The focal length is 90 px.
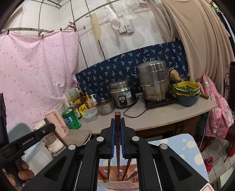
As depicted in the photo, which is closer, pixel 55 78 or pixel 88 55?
pixel 55 78

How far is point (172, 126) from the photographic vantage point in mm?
635

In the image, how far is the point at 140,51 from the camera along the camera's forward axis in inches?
35.14

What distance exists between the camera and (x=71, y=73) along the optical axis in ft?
3.388

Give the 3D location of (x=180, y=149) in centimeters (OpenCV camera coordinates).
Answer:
(31.1, 25.3, 32.2)

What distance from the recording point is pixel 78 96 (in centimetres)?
116.6

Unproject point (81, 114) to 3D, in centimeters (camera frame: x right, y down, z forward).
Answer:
(-43.9, 18.9, 102.7)

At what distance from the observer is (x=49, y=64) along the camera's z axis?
0.758 metres

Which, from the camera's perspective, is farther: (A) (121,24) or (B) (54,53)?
(A) (121,24)

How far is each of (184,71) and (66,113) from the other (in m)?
1.259

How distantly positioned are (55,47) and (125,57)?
2.833 ft

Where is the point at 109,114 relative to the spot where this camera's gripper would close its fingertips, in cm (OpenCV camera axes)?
(-8.1, 11.3, 74.8)

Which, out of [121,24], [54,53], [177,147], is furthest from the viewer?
[121,24]

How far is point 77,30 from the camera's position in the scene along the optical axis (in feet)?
3.197

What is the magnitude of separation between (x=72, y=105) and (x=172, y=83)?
1064mm

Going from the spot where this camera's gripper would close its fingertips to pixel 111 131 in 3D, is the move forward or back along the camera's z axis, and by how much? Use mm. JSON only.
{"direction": "back", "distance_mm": 40}

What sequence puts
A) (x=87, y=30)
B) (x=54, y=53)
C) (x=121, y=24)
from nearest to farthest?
(x=54, y=53) < (x=121, y=24) < (x=87, y=30)

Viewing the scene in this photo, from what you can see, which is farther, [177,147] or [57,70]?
[57,70]

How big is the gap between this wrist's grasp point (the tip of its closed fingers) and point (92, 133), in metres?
0.608

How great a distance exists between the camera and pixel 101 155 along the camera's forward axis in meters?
0.063

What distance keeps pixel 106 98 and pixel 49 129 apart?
1114 millimetres

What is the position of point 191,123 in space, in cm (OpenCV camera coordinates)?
(65.8, 22.1, 59.3)

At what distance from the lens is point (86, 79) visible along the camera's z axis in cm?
115.6

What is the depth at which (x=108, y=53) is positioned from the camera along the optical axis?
3.507 feet

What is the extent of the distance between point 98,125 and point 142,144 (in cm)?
72.6

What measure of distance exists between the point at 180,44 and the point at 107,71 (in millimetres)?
960

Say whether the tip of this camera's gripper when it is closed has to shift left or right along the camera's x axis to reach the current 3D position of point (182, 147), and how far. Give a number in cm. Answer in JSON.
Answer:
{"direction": "right", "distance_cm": 32.5}
